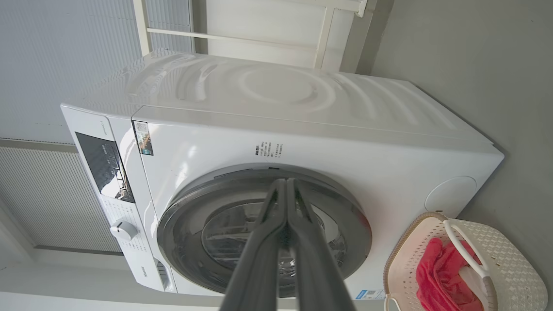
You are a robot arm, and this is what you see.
> Distance from point (x=430, y=185) to point (x=213, y=284)? [meters] A rough figure will do.
The actual distance between point (x=213, y=284) and point (x=430, y=185) is close to 0.56 metres.
> Give the depth of point (x=213, y=284) relative to the camera. [meters] A rough figure will do.
The camera sees point (x=213, y=284) at a depth of 0.59 metres.
> Tell me the distance from the viewpoint to point (x=317, y=33). [meters] A rough figure will do.
From the viewpoint of this photo, point (x=317, y=33) is 1.25 metres away.
> Need depth of point (x=472, y=286) from the camera. [meters] A rough figure will do.
Seen from the camera, point (x=472, y=286) lies at a depth of 0.43 metres.
> distance point (x=472, y=286) and point (x=105, y=113)
[meters] A rough figure will do.
The direct distance between point (x=472, y=286) and point (x=105, y=113) works out to 0.75 metres.
> Estimate how far point (x=317, y=33) lies from point (x=337, y=16) in the physical scene. [meters] A rough figure will do.
The straight-line distance between point (x=337, y=16) and point (x=317, y=33) is 0.12 metres.
> Tell me if point (x=105, y=113) is beyond 0.2 metres from the camera.
Yes
